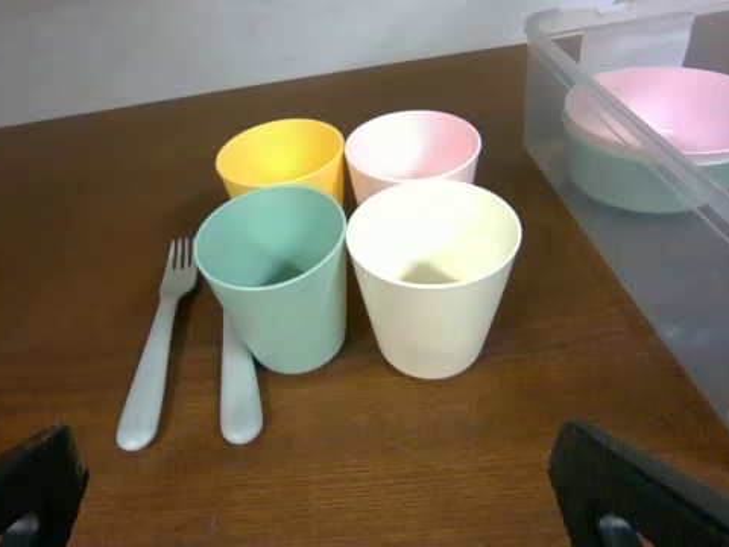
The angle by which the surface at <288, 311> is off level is 81°.
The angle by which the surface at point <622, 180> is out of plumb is 6°.
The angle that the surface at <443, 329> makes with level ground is 82°.
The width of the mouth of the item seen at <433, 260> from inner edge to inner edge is 7 cm.
